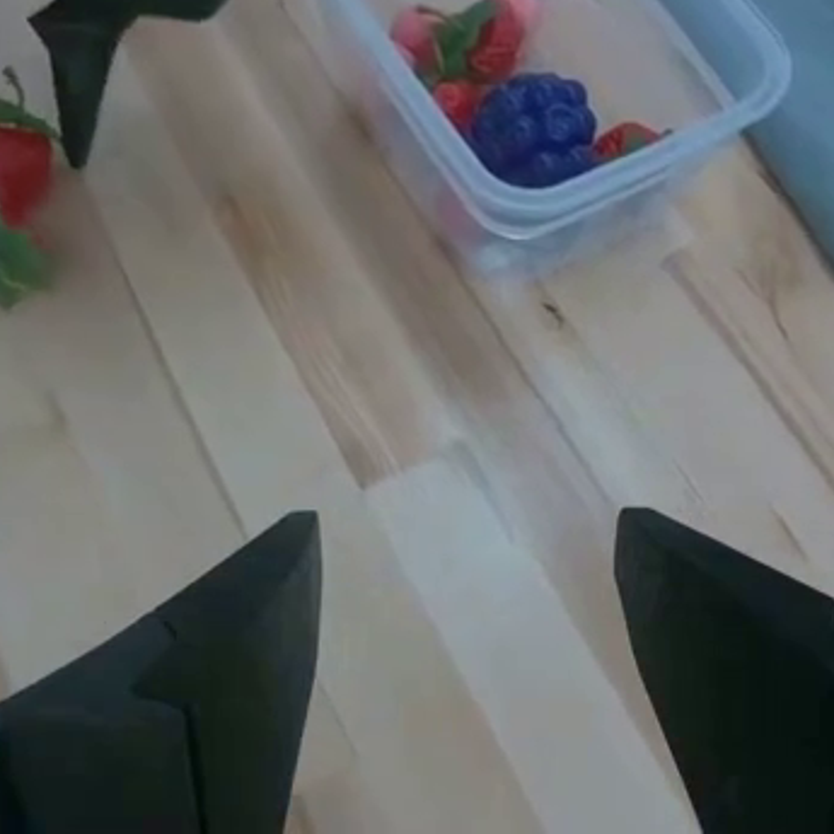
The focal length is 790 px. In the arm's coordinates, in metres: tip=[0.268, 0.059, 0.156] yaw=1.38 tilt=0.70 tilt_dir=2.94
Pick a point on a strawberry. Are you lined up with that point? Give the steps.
Strawberry: at (10, 131)
Where the gripper would land, going straight down: (426, 627)
Error right in the image ≈ -0.166 m
Error up in the image ≈ 0.190 m
Image right, in the arm's axes = (cos(yaw), sin(yaw)) = (cos(1.38), sin(1.38)) = (0.190, 0.982)
Image up, in the arm's axes = (-sin(yaw), cos(yaw)) = (-0.982, 0.190)
Move = error right × image right + error up × image up = -0.166 × (0.190, 0.982) + 0.190 × (-0.982, 0.190) = (-0.218, -0.127) m
New position = tip + move = (0.268, 0.059) + (-0.218, -0.127) = (0.050, -0.068) m
Length of the move = √((-0.218)² + (-0.127)²) = 0.252 m
Lined up (within 0.02 m)? 0.252 ≥ 0.02, so no
